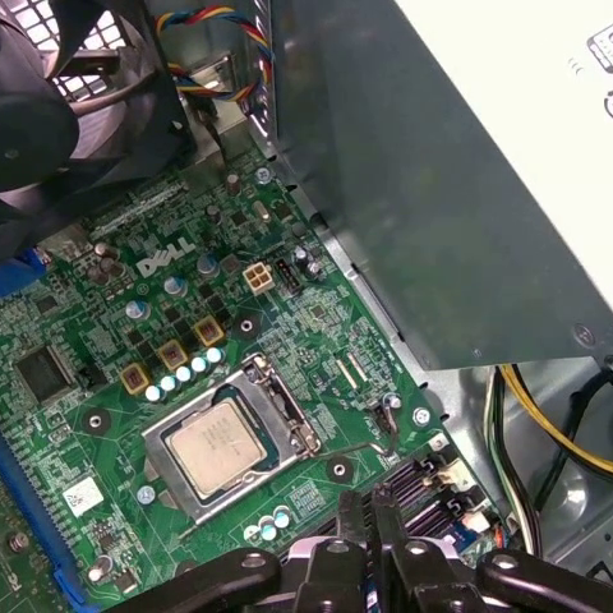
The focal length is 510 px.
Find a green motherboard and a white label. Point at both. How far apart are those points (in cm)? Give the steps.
Green motherboard: pixel (194, 293), depth ≈ 22.6 cm
White label: pixel (84, 494), depth ≈ 20.8 cm
Offset across the image ≈ 9.4 cm
Depth offset = 22.6 - 20.8 = 1.8 cm
Total distance = √(offset across the image² + depth offset²) = √(9.4² + 1.8²) = 9.6 cm
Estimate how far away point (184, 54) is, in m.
0.188
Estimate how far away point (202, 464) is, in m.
0.210
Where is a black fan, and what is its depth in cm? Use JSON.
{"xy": [24, 162], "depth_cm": 13.6}
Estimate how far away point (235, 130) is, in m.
0.214
